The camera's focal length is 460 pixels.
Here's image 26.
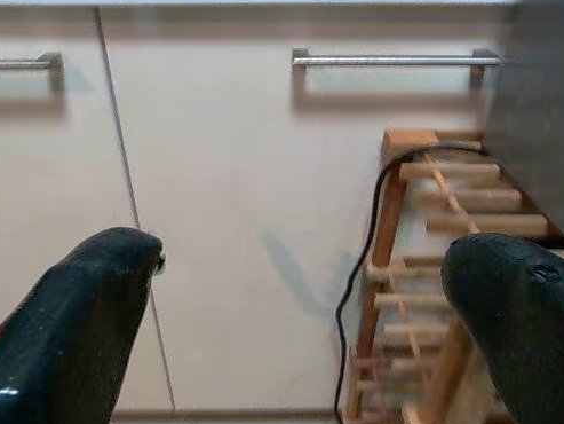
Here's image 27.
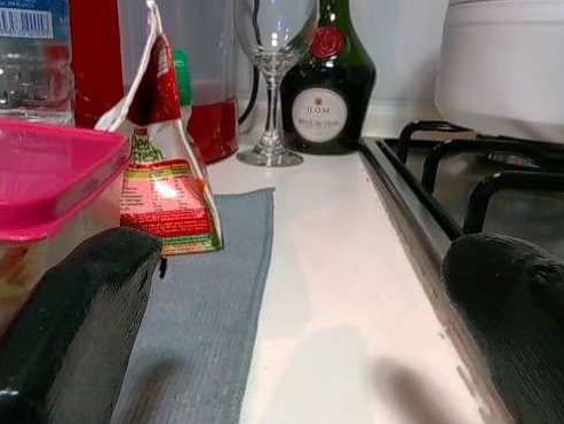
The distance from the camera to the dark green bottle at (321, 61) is 44.5 centimetres.
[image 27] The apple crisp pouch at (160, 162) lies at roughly 22.4 centimetres from the camera.
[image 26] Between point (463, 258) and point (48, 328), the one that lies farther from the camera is point (463, 258).
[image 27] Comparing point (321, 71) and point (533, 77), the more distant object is point (321, 71).
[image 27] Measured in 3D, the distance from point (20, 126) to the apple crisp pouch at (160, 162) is 6.9 centimetres.
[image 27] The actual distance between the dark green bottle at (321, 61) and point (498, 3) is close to 16.3 centimetres.
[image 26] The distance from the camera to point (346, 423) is 81.3 centimetres.
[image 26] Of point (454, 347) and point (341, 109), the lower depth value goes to point (454, 347).
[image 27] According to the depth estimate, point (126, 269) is 8.0 centimetres from the camera.
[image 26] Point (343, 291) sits 64.3 centimetres from the camera.
